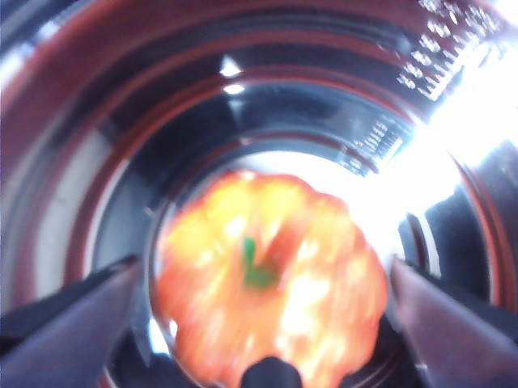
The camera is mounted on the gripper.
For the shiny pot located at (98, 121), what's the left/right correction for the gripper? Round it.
About 8 cm left, I think.

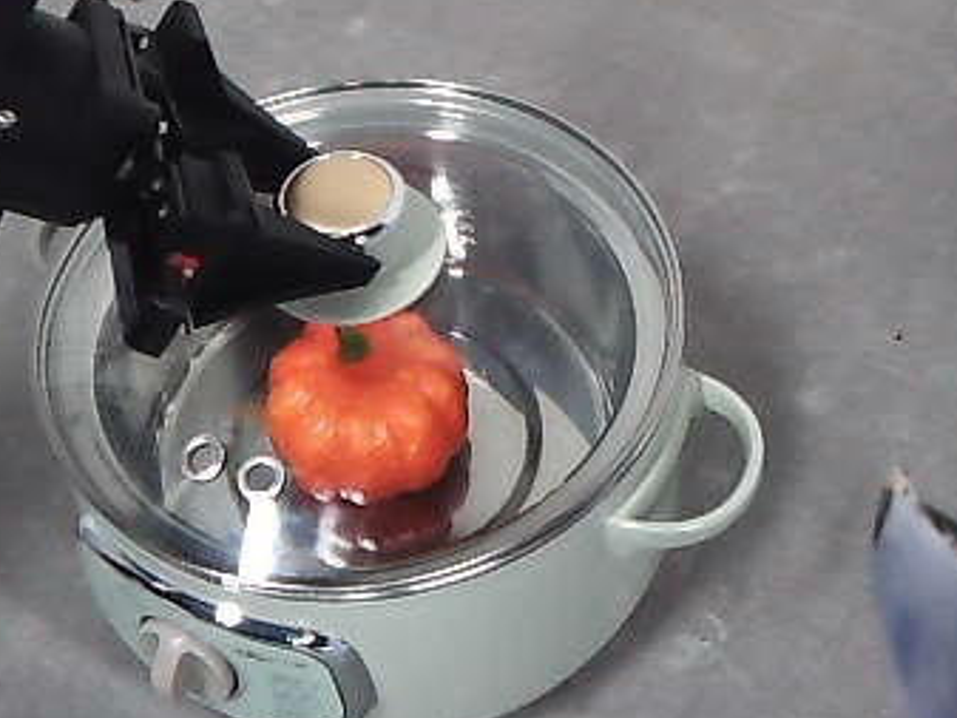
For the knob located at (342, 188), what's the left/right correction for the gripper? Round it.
About 3 cm left, I think.

